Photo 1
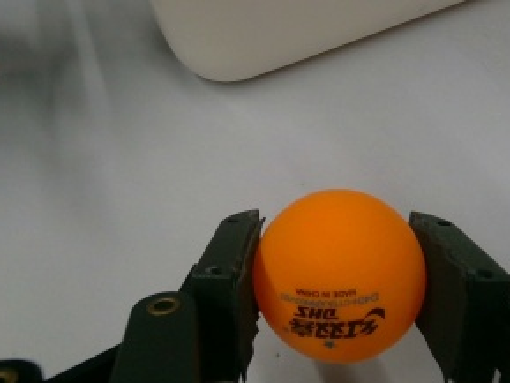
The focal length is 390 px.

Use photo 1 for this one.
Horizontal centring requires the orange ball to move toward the left.
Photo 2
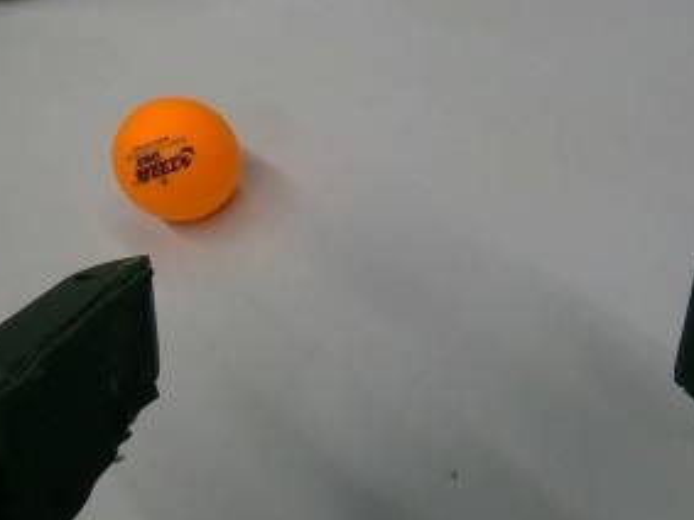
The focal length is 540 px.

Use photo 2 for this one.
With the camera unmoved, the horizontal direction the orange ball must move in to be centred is right.
